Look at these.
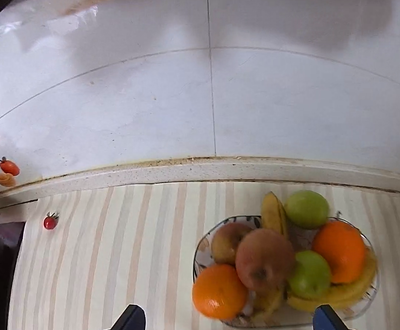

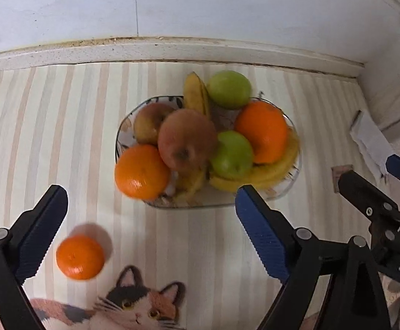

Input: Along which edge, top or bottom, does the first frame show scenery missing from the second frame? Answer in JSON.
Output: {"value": "top"}
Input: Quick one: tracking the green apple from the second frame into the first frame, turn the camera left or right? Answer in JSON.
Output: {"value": "right"}
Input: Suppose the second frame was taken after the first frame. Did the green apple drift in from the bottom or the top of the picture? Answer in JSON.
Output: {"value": "the bottom"}
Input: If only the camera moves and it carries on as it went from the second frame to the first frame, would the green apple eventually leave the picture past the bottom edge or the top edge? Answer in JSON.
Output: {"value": "the bottom edge"}
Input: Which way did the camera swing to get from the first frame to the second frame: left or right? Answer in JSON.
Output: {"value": "right"}
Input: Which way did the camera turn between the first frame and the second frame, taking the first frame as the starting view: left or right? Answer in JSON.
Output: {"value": "right"}
